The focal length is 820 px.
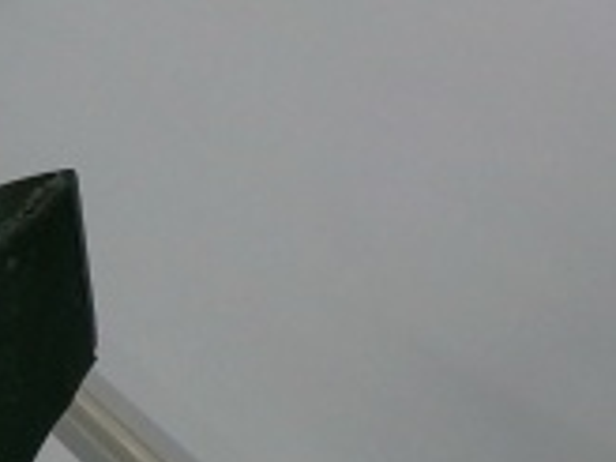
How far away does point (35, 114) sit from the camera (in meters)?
0.344

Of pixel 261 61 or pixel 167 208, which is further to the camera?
pixel 261 61

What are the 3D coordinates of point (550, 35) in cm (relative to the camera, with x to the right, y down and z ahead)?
(10.4, -8.4, 33.6)

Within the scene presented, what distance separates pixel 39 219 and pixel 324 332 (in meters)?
0.176

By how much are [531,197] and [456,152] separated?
0.034 metres

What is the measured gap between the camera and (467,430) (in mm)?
226

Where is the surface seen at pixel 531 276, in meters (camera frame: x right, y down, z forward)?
(0.071, 0.014, 0.256)

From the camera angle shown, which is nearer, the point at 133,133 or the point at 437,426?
the point at 437,426

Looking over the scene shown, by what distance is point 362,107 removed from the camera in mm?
321

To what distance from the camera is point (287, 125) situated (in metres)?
0.320

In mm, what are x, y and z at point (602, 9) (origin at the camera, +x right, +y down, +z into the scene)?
(131, -98, 343)

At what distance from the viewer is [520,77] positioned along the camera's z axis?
1.054ft

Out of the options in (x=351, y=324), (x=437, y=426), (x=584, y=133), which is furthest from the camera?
(x=584, y=133)

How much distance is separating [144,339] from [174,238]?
0.041 metres

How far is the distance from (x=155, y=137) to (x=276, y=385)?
12.5cm

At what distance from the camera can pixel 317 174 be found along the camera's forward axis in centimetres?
29.9

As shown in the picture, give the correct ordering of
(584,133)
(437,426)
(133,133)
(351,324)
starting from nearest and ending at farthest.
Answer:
(437,426), (351,324), (584,133), (133,133)

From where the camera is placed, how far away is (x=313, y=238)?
11.00 inches

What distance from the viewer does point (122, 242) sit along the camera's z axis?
29.1cm

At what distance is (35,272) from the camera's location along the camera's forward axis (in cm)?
8.3

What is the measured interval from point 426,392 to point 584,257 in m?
0.070

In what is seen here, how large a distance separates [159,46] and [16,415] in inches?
11.91

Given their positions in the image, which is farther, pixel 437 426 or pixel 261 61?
pixel 261 61
